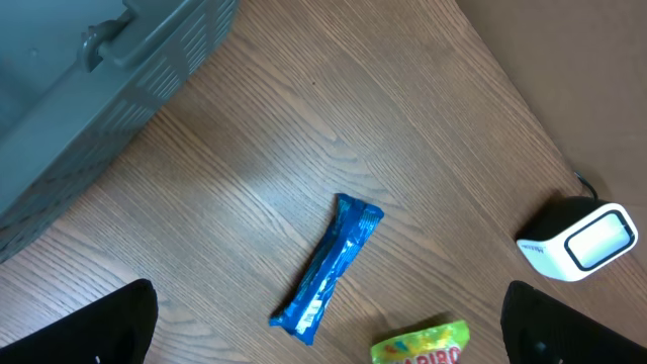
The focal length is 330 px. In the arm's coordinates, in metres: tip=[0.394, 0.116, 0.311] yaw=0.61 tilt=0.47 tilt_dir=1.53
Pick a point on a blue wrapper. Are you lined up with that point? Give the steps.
Blue wrapper: pixel (358, 216)
Going straight down, the gripper lands at: (246, 189)
Offset right in the image ~ 0.132 m
Offset up in the image ~ -0.034 m
Image right, in the arm's axes = (cos(yaw), sin(yaw)) = (cos(0.61), sin(0.61)) = (0.820, 0.573)
Image up, in the arm's axes = (-sin(yaw), cos(yaw)) = (-0.573, 0.820)
Move = offset right * image right + offset up * image up = 0.132 * (0.820, 0.573) + (-0.034) * (-0.573, 0.820) = (0.128, 0.048) m
Goal = tip + move = (0.394, 0.116) + (0.128, 0.048) = (0.522, 0.164) m
Length of the move = sqrt(0.128**2 + 0.048**2) = 0.137 m
Lined up (within 0.02 m)? 0.137 >= 0.02, so no
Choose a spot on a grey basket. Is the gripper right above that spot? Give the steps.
Grey basket: pixel (45, 125)
Going straight down, the gripper lands at: (246, 189)
Offset right in the image ~ -0.106 m
Offset up in the image ~ 0.054 m
Image right, in the arm's axes = (cos(yaw), sin(yaw)) = (cos(0.61), sin(0.61)) = (0.820, 0.573)
Image up, in the arm's axes = (-sin(yaw), cos(yaw)) = (-0.573, 0.820)
Move = offset right * image right + offset up * image up = -0.106 * (0.820, 0.573) + 0.054 * (-0.573, 0.820) = (-0.118, -0.016) m
Goal = tip + move = (0.394, 0.116) + (-0.118, -0.016) = (0.276, 0.100) m
Length of the move = sqrt((-0.118)**2 + (-0.016)**2) = 0.119 m
Lined up (within 0.02 m)? 0.119 >= 0.02, so no
